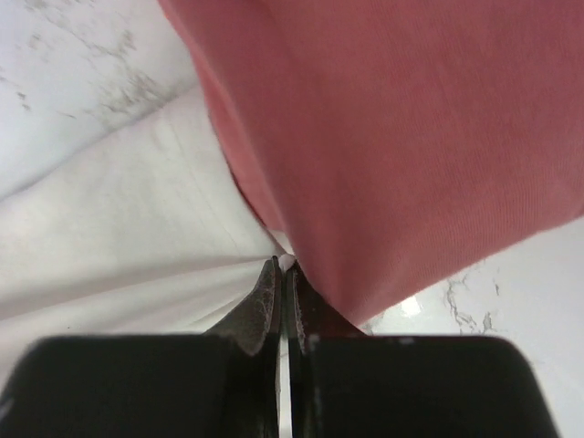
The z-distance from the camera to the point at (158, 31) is 17.3 centimeters.
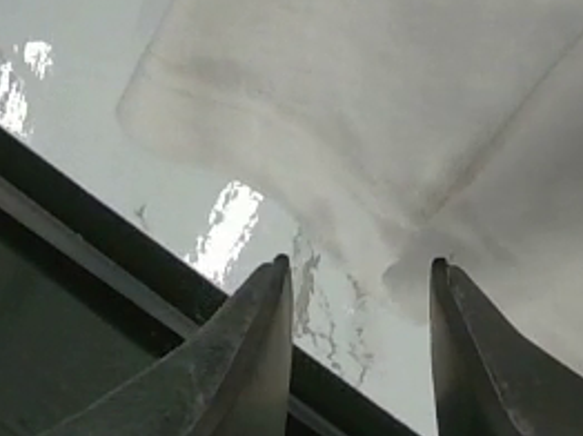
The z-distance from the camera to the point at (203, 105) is 22.0 centimeters.
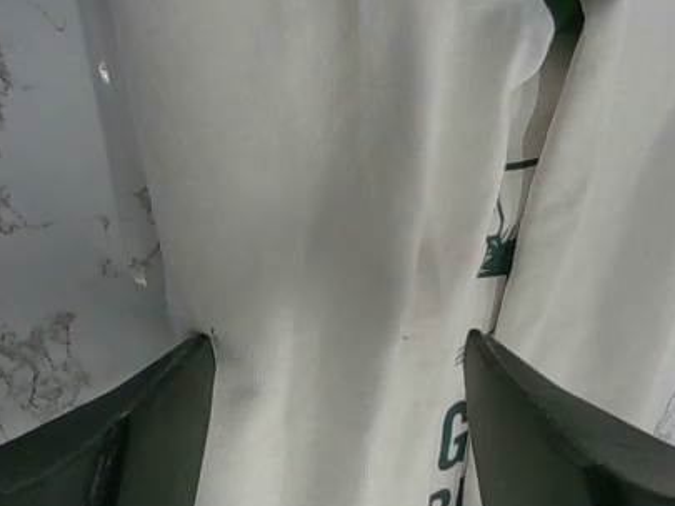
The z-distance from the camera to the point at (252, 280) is 15.0 centimeters.
